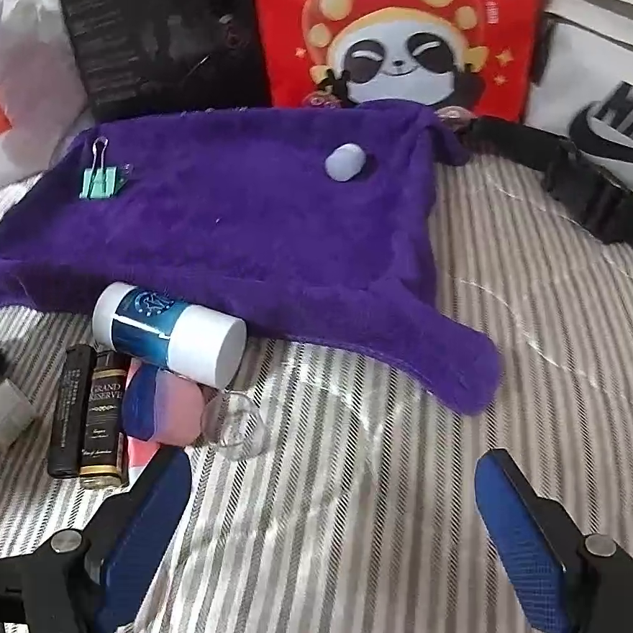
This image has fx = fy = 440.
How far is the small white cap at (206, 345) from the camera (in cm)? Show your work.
Real size ~ 3.3 cm
Endpoints: (195, 380), (217, 312)
Size in the image = sqrt((217 - 195)**2 + (380 - 312)**2) = 71 px
Depth = focal length * real size / size in the image = 440 * 3.3 / 71 = 20.5 cm
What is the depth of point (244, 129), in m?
0.347
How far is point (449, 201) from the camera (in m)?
0.300
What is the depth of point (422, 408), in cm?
20.1
